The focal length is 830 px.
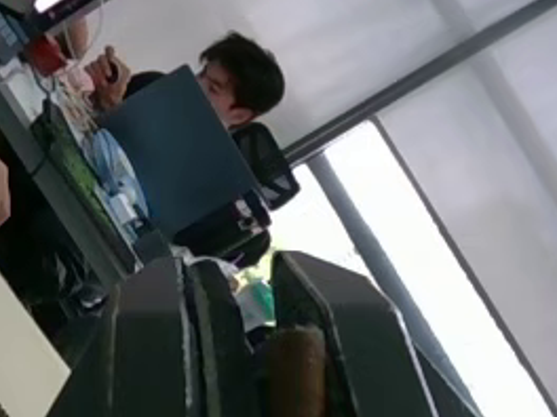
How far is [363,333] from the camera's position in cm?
7.1

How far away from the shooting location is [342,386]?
65mm

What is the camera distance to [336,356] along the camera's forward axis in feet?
0.221

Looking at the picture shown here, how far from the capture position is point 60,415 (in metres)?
0.066
